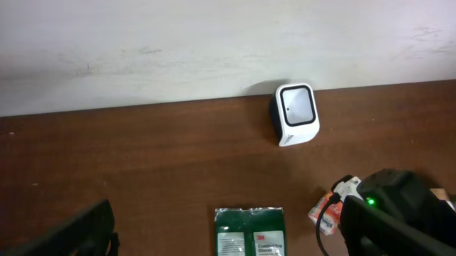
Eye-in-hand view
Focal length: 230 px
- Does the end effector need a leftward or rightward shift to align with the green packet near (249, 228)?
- right
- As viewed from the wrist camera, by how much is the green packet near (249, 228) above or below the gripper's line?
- down by 30.4 centimetres
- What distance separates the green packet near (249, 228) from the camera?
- 45.4 centimetres
